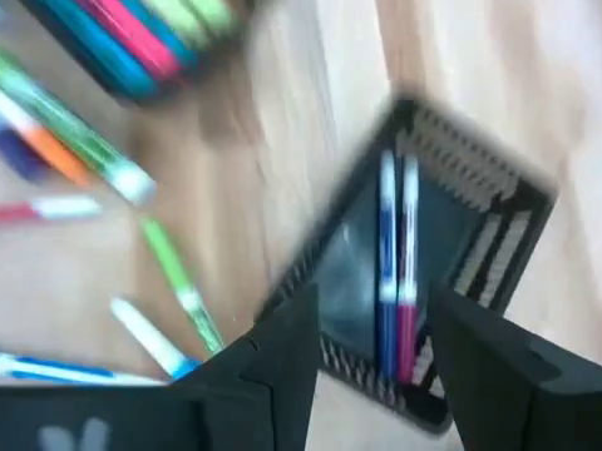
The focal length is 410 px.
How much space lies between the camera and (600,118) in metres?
0.302

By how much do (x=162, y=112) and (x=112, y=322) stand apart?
130 mm

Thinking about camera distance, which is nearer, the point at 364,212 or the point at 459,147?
the point at 459,147

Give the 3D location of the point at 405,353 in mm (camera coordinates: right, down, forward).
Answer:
(64, 78, 241)

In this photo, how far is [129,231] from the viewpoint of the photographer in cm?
24.9

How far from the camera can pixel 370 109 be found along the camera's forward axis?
0.920ft

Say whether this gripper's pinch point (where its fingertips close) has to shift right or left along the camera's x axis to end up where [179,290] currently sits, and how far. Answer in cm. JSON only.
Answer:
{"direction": "left", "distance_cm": 8.8}

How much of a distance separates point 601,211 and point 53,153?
0.373 meters

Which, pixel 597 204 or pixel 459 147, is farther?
pixel 597 204

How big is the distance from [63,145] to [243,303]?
0.452 feet

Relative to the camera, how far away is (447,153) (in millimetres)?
247

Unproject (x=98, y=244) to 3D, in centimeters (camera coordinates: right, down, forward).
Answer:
(-11.7, 1.1, 24.6)

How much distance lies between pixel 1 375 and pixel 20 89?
0.156 meters

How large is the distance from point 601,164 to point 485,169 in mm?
134

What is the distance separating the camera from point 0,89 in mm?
244

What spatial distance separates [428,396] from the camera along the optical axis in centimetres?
21.6

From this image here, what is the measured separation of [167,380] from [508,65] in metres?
0.323

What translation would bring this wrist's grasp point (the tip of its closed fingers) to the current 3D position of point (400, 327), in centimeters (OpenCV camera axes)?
(4.2, 4.3, 13.7)

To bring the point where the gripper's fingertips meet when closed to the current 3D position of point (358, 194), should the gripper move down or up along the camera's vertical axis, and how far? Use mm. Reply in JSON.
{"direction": "up", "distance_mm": 39}

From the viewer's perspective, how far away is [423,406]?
0.689ft

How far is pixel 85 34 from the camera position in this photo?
0.222 meters

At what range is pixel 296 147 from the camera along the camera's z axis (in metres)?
0.270

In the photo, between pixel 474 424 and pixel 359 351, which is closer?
pixel 474 424

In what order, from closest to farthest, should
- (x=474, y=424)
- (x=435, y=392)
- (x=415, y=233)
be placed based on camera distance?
(x=474, y=424)
(x=435, y=392)
(x=415, y=233)

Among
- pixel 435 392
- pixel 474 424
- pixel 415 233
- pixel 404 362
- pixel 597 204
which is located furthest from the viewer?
pixel 597 204

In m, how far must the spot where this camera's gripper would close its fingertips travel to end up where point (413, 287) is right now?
0.151

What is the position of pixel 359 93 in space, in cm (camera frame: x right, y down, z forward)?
(4.1, -9.2, 28.1)
